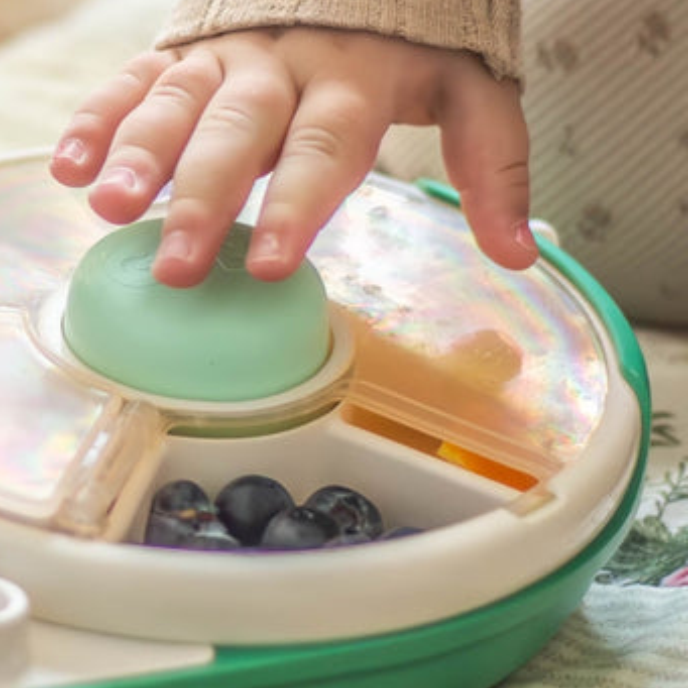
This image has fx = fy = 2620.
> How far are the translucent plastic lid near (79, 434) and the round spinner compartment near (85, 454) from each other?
about 6 mm
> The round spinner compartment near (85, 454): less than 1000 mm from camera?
yes
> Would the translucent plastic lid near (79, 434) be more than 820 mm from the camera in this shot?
no
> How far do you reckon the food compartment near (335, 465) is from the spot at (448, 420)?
about 21 mm
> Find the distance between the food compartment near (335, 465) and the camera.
about 431 mm
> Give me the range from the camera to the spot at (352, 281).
about 473 mm
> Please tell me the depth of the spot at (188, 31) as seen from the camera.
about 475 mm
